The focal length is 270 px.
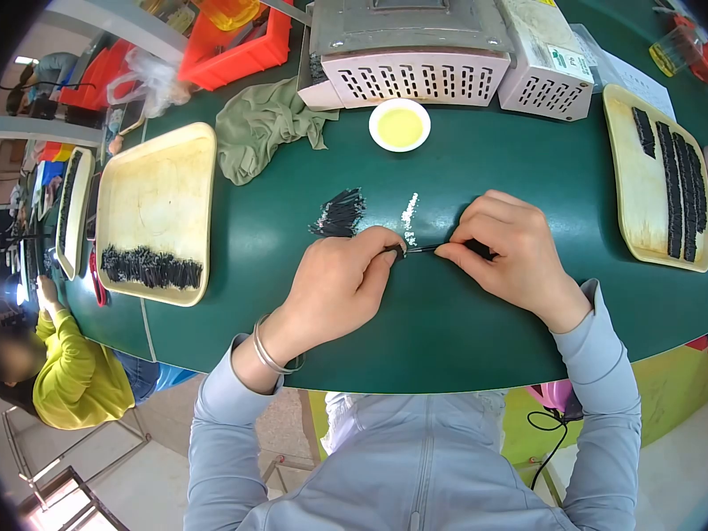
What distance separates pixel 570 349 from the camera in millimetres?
184

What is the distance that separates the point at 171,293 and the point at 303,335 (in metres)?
0.219

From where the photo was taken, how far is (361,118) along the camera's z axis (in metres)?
0.249

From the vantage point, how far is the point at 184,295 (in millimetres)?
291

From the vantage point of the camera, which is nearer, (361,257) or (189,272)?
(361,257)

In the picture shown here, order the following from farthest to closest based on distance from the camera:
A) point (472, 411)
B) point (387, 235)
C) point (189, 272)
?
1. point (472, 411)
2. point (189, 272)
3. point (387, 235)

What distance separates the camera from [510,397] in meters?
0.892

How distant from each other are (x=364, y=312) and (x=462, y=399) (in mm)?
276

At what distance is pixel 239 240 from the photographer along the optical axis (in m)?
0.288

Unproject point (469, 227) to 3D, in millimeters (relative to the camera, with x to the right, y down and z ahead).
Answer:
(88, -29, 195)

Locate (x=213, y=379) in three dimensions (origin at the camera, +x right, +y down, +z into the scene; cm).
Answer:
(-15.7, 12.3, 25.2)

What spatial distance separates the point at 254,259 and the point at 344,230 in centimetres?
10.5

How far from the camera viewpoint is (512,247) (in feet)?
0.542

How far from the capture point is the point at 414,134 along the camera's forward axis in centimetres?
23.4

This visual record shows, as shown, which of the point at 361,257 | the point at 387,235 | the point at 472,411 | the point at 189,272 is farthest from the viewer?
the point at 472,411

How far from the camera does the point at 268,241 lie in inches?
10.95

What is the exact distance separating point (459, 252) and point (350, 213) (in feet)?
0.345

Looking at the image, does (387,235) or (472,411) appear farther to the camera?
(472,411)

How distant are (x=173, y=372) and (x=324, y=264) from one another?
964mm

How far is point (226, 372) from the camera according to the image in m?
0.236

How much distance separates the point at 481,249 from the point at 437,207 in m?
0.060

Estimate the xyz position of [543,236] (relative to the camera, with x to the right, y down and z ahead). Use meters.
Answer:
(0.138, -0.023, 0.164)
